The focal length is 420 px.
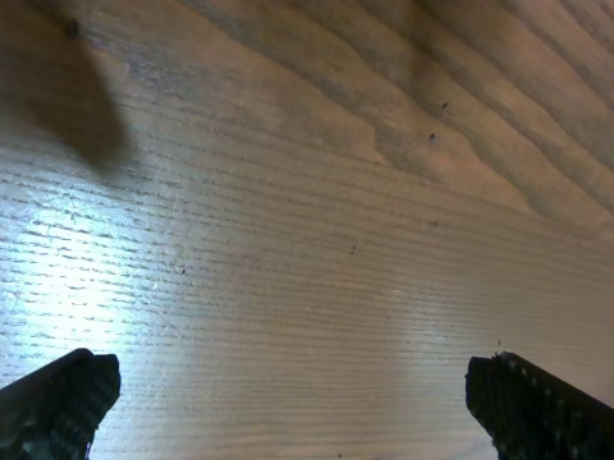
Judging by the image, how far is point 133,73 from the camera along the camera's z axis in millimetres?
106

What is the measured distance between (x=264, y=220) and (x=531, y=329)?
7.88 inches

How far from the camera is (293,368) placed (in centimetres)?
19.1

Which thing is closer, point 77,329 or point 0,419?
point 0,419

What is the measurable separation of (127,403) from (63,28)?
13.6cm

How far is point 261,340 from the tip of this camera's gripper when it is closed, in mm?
81

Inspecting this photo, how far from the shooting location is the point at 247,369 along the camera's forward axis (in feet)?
0.590

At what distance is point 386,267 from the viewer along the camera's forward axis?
0.180m

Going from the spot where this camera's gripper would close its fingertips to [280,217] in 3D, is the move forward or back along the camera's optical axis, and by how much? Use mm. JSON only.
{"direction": "forward", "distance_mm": 51}

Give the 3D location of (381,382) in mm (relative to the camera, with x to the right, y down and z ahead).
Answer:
(40, 82, 224)

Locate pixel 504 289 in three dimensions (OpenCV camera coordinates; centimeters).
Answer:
(10.5, 3.2, 22.3)

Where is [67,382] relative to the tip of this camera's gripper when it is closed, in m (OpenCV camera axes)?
(-0.046, -0.002, -0.011)

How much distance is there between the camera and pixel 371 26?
0.407 feet

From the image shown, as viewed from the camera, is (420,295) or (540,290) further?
(540,290)

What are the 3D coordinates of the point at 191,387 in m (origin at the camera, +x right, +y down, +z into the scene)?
(-0.049, 0.066, 0.172)

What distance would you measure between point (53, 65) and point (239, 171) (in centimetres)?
5.6

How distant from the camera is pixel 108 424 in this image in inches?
6.51

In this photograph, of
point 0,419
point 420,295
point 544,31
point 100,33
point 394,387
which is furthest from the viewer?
point 394,387

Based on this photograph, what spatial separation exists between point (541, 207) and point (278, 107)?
0.472 feet

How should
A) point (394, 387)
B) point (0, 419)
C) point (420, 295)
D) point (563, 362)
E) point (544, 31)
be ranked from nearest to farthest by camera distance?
point (0, 419) < point (544, 31) < point (420, 295) < point (394, 387) < point (563, 362)

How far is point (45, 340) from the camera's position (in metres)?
0.135

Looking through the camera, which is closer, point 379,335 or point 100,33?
point 100,33

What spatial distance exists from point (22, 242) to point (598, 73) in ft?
0.711

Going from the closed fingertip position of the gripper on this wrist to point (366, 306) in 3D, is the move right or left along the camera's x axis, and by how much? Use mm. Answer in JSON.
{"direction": "right", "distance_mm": 30}

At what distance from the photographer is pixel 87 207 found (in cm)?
11.9

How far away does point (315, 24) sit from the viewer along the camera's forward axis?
118mm

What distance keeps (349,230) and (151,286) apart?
0.247 ft
